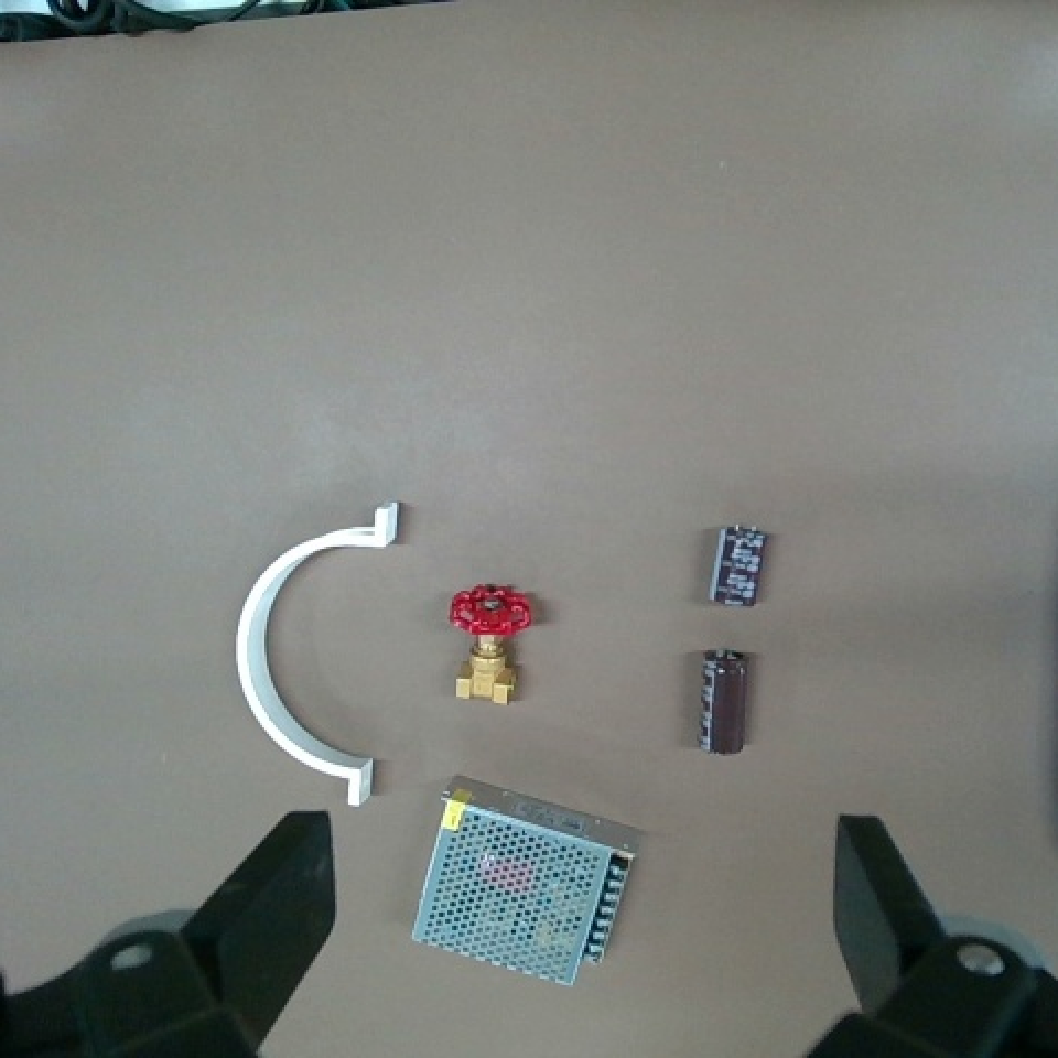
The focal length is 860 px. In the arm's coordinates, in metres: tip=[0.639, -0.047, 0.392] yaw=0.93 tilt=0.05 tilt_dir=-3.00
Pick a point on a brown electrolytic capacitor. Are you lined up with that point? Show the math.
Brown electrolytic capacitor: pixel (726, 666)
Where the gripper would land: (645, 602)
Offset right in the image ≈ 0.049 m
Offset up in the image ≈ -0.038 m
Image right, in the arm's axes = (cos(yaw), sin(yaw)) = (cos(0.93), sin(0.93)) = (0.598, 0.802)
Image up, in the arm's axes = (-sin(yaw), cos(yaw)) = (-0.802, 0.598)
Move = offset right · image right + offset up · image up = 0.049 · (0.598, 0.802) + (-0.038) · (-0.802, 0.598) = (0.060, 0.017) m
New position = tip + move = (0.639, -0.047) + (0.060, 0.017) = (0.699, -0.030) m
Distance to move = √(0.060² + 0.017²) = 0.062 m
Lined up (within 0.02 m)? 0.062 ≥ 0.02, so no
